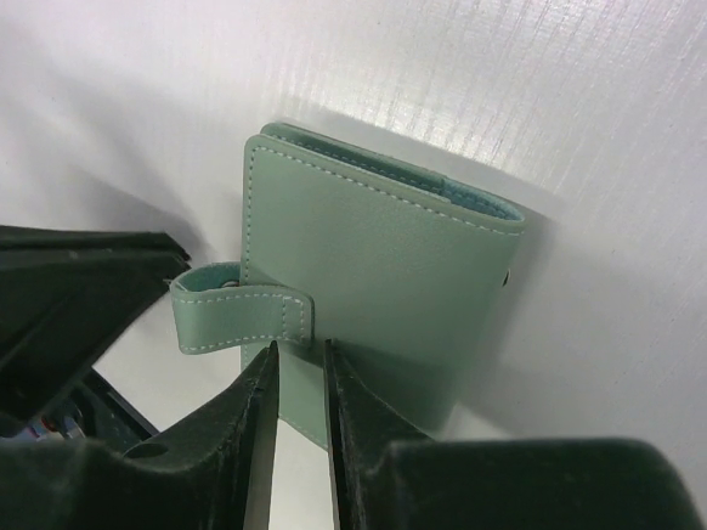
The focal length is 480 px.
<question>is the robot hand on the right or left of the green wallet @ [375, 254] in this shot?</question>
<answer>Left</answer>
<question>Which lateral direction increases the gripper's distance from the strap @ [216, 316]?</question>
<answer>Right</answer>
